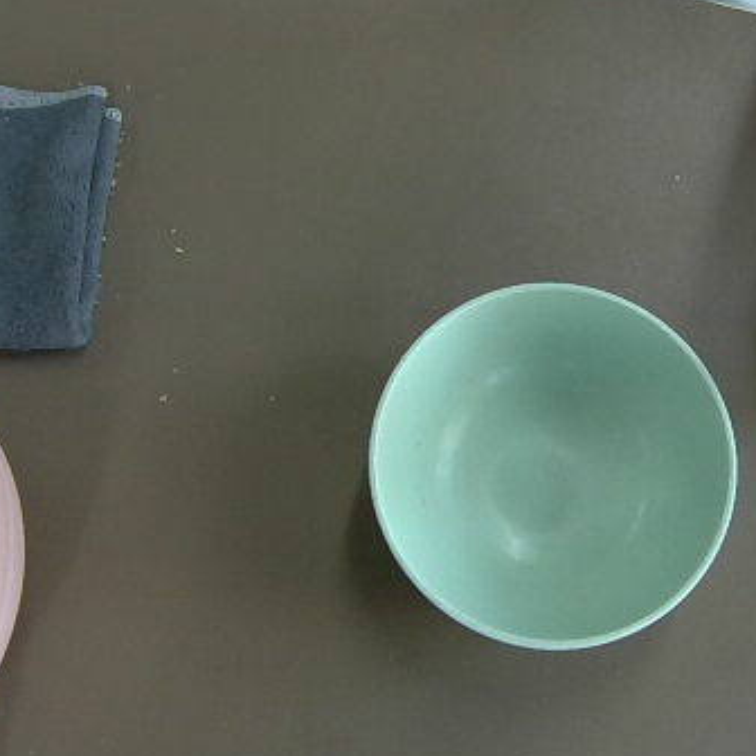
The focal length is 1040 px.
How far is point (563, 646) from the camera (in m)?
0.360
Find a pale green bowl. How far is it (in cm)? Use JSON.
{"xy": [552, 446], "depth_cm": 42.6}
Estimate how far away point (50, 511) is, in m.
0.432
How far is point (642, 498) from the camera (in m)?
0.409
